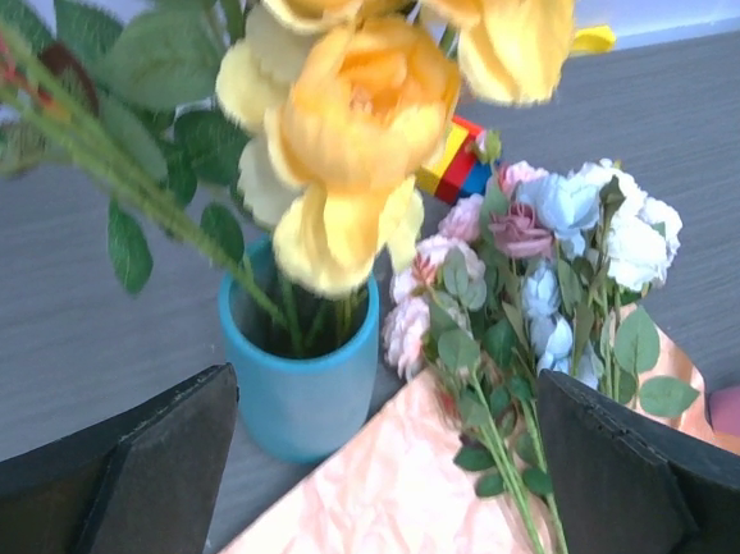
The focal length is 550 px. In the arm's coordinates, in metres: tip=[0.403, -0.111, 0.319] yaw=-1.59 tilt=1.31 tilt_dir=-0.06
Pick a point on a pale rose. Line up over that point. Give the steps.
Pale rose: at (407, 320)
Going straight down, the gripper lands at: (334, 492)
Error right in the picture ~ 0.050 m
Error up in the picture ~ 0.126 m
Picture right, in the arm's axes = (cos(yaw), sin(yaw)) = (cos(-1.59), sin(-1.59)) = (-0.019, -1.000)
Picture up, in the arm's axes = (-sin(yaw), cos(yaw)) = (1.000, -0.019)
Move = error right * picture right + error up * picture up = 0.050 * (-0.019, -1.000) + 0.126 * (1.000, -0.019) = (0.125, -0.052) m
New position = tip + move = (0.403, -0.111) + (0.125, -0.052) = (0.528, -0.163) m
Distance to move = sqrt(0.125**2 + (-0.052)**2) = 0.135 m
Lined up before moving (within 0.02 m)? 0.135 >= 0.02, so no
